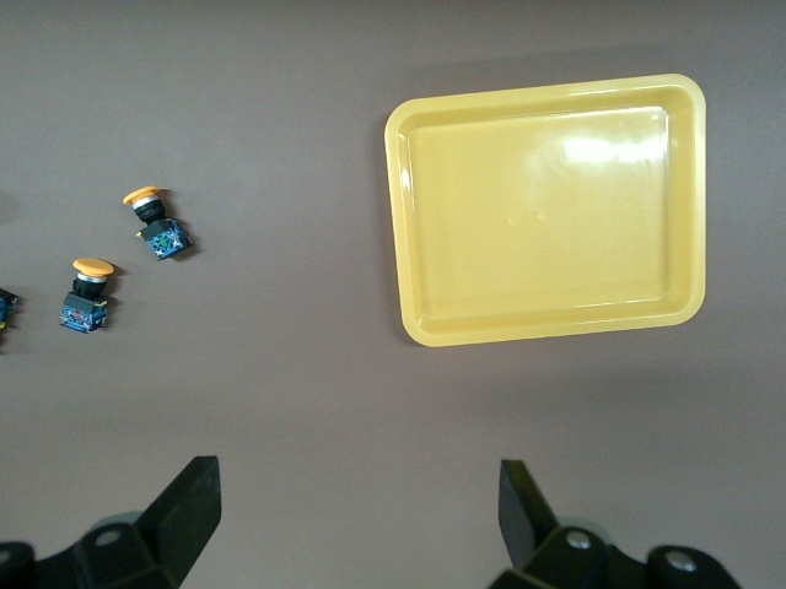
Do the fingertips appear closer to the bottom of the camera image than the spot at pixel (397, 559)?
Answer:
No.
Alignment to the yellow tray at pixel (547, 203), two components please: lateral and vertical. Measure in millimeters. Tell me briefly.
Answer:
That's 184 mm right and 121 mm up.
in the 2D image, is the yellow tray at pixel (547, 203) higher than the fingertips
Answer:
Yes.
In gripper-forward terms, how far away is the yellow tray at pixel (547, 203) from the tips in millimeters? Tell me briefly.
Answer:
382 mm or so.
